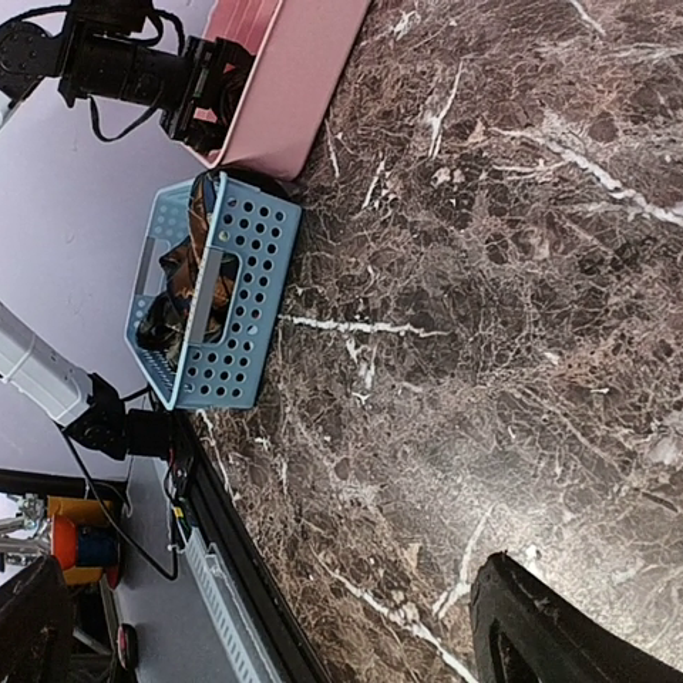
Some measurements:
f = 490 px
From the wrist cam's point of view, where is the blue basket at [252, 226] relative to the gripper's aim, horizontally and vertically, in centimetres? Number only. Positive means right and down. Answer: -1.6, -0.1
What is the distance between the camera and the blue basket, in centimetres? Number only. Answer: 40.3
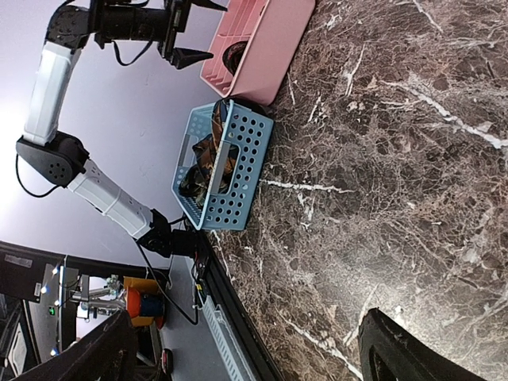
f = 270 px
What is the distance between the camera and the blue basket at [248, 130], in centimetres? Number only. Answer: 41.3
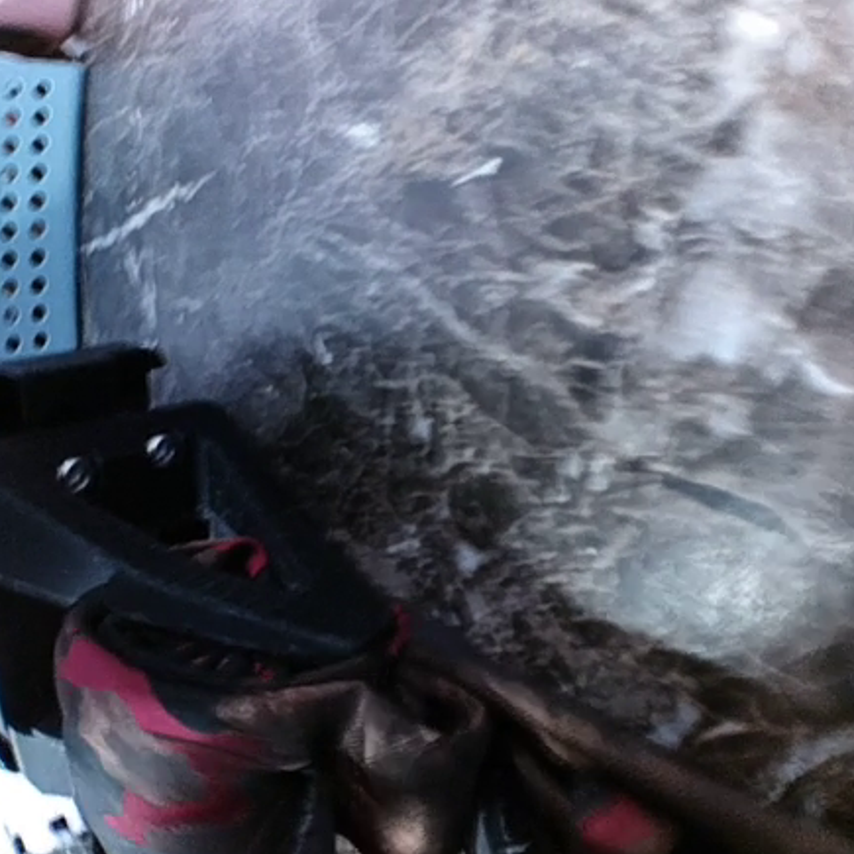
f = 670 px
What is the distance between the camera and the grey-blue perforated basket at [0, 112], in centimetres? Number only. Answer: 26.4
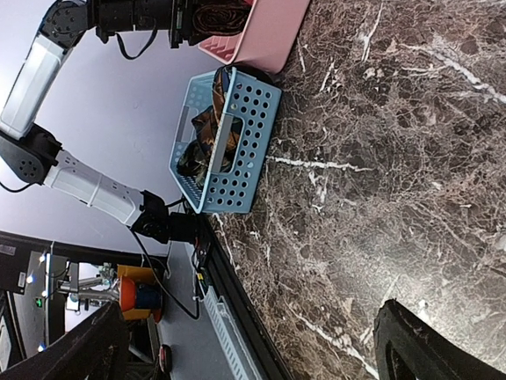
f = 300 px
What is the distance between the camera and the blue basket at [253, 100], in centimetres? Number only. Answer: 40.6
